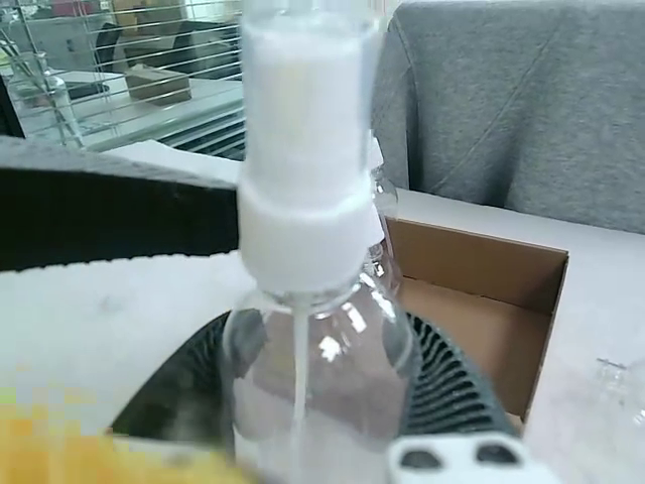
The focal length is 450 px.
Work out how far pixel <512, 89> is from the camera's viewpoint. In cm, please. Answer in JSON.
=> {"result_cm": 46.7}
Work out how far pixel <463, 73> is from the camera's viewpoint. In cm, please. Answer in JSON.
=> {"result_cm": 48.8}
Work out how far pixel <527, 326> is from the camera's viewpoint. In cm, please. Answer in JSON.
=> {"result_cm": 36.5}
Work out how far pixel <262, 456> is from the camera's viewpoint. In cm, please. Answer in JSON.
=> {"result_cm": 10.2}
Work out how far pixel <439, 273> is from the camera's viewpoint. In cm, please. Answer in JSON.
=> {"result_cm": 39.8}
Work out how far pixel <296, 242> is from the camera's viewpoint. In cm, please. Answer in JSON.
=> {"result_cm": 8.4}
